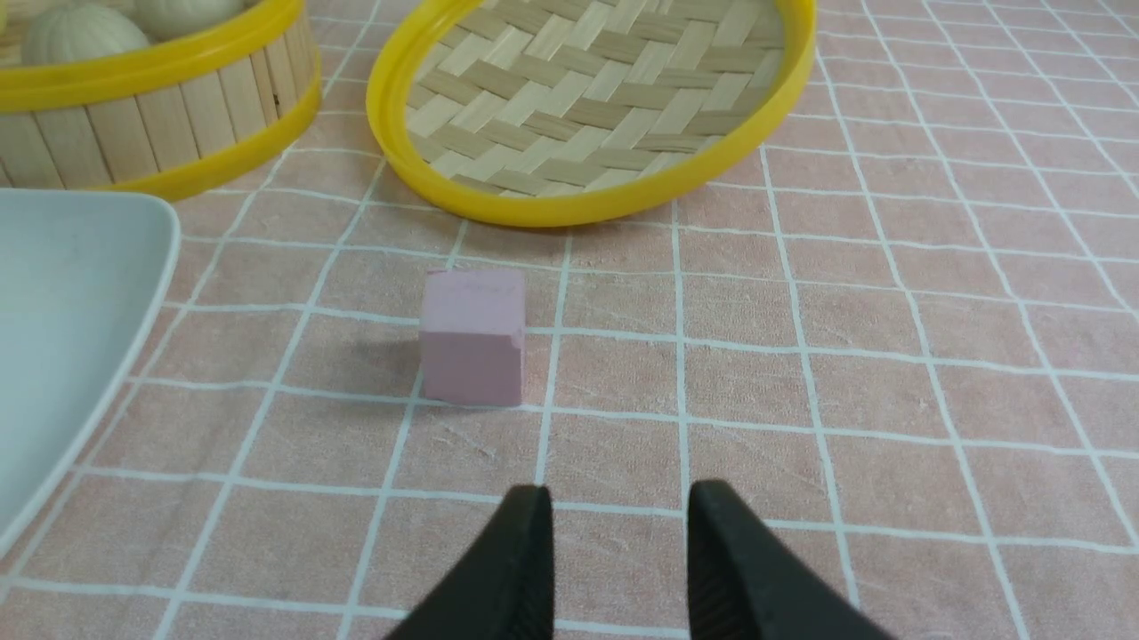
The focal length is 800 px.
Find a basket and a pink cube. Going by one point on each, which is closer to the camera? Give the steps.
Basket: at (152, 121), depth ≈ 34.8 cm
Pink cube: at (472, 321), depth ≈ 27.1 cm
Depths: 27.1 < 34.8
Closer: pink cube
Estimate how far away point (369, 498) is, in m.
0.257
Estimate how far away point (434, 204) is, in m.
0.374
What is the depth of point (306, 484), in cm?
25.9
